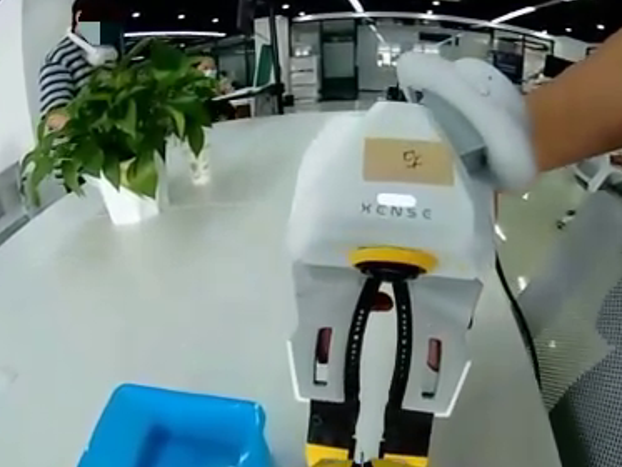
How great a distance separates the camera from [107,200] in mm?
628

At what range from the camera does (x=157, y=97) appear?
0.531m

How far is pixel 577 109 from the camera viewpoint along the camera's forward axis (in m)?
0.175

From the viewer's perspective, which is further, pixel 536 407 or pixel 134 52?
pixel 134 52

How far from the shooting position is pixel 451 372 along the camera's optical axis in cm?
13.7

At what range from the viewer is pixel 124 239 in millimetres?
585

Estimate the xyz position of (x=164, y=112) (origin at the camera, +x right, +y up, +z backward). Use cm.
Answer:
(-25.2, 21.4, -54.4)

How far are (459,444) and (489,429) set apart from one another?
29mm

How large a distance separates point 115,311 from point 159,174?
272 mm

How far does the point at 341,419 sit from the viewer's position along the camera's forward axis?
0.467 ft

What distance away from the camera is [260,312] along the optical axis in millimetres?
363

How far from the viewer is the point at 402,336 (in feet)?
0.481

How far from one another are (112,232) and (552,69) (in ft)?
17.635

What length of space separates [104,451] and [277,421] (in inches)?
5.43

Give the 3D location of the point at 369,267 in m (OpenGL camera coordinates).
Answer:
(0.018, -0.010, -0.107)

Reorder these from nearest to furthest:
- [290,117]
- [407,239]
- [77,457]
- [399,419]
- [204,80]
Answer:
1. [407,239]
2. [399,419]
3. [77,457]
4. [204,80]
5. [290,117]

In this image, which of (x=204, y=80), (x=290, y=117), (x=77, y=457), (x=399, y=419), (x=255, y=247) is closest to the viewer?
(x=399, y=419)

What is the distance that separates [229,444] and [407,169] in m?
0.227

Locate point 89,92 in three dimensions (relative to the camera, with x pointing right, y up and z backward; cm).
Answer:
(-41.6, 28.2, -52.7)

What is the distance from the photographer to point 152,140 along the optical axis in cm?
54.9

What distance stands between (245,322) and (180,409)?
0.142 meters

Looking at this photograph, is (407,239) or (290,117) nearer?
(407,239)

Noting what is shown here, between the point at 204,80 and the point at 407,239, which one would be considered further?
the point at 204,80
